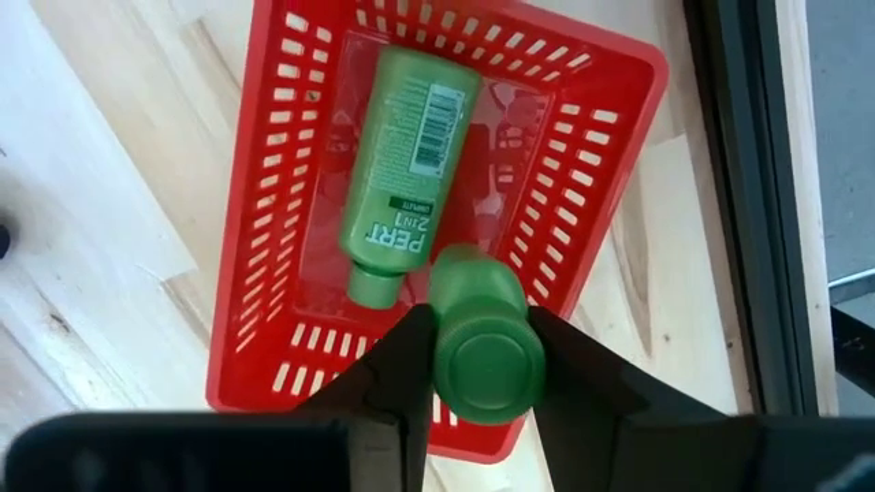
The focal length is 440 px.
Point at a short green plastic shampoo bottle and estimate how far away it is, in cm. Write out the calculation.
Location: (427, 88)
Opposite edges: (366, 305), (434, 56)
Size in the image = √((434 - 366)² + (305 - 56)²) = 258 px
True size ≈ 9.6 cm
Depth = focal length × true size / size in the image = 440 × 9.6 / 258 = 16.4 cm
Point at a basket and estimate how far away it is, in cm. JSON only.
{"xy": [572, 77], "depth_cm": 15.4}
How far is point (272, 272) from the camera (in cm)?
17.0
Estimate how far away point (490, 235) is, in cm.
19.6
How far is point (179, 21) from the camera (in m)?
0.165
